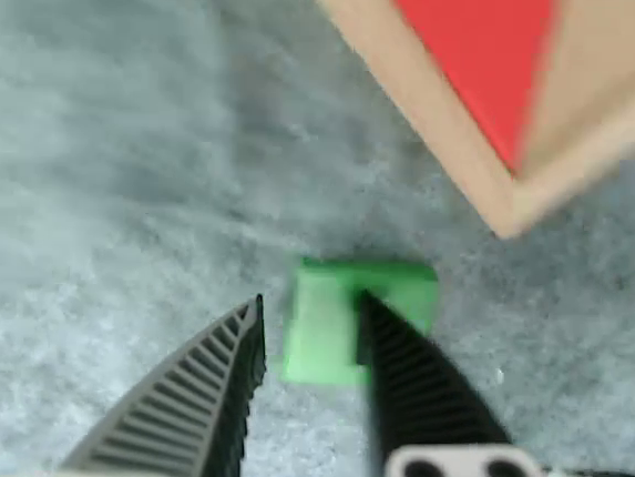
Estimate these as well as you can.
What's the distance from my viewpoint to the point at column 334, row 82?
10.1 cm
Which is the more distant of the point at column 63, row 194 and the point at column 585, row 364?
the point at column 585, row 364
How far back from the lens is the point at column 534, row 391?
15.5 cm
